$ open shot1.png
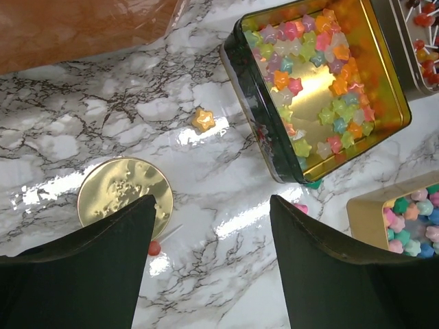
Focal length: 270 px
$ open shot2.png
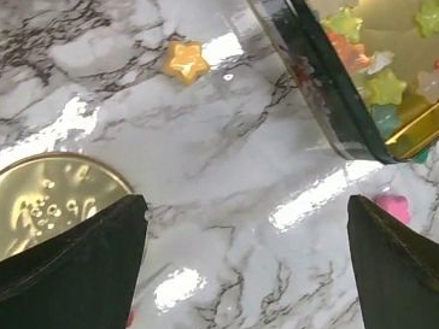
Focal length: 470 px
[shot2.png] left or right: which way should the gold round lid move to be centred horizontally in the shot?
right

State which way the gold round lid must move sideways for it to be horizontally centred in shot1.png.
right

